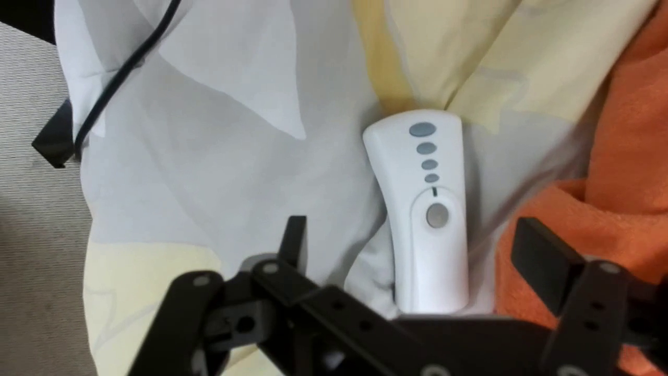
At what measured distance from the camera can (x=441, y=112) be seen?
0.774 feet

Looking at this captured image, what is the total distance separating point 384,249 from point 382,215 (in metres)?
0.02

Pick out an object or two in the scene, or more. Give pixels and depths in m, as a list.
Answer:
- white remote (433, 251): 0.234 m

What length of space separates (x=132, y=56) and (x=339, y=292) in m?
0.22

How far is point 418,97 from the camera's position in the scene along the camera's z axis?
0.25 meters

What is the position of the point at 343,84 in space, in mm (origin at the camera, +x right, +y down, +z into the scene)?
(4, -64, 234)

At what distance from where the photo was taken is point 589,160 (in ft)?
0.80

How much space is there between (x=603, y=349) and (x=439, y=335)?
32 mm

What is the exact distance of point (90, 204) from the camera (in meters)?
0.26

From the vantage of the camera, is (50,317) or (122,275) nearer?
(122,275)

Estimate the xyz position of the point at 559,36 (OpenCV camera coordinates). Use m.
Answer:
(0.134, -0.093, 0.231)

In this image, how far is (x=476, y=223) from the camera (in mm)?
250

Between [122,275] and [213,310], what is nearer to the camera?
[213,310]

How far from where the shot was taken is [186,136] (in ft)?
0.76

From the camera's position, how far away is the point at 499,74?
9.47 inches

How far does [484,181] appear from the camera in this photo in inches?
9.68

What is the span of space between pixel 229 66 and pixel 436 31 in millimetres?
130
